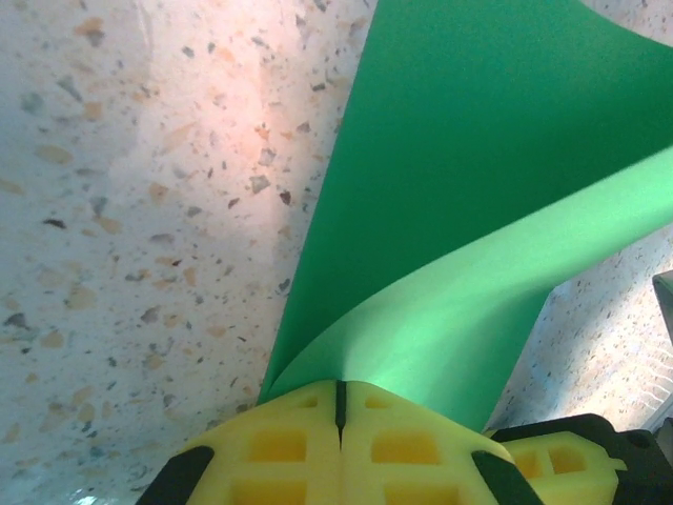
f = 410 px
> camera to the spot at (230,403) distance pls
Use mm.
about 78 mm
> camera to the spot at (656,407) distance pls
Use mm.
about 317 mm
> camera to the spot at (409,104) distance pls
Use mm.
about 77 mm
